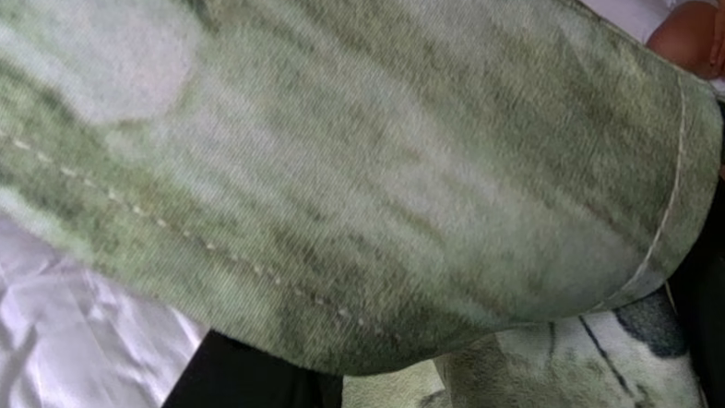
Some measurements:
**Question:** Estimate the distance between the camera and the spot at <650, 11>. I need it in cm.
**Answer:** 126.3 cm

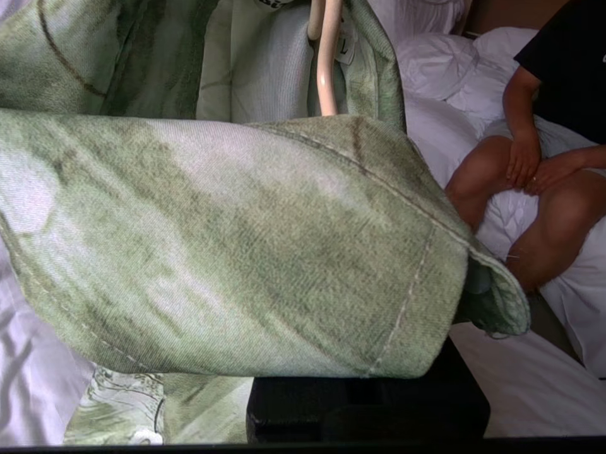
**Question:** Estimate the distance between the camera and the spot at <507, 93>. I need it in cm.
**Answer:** 128.2 cm

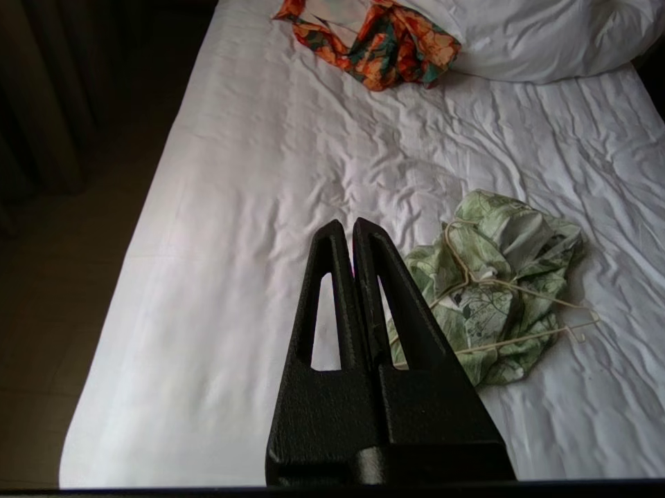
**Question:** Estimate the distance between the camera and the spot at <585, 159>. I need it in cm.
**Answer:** 103.2 cm

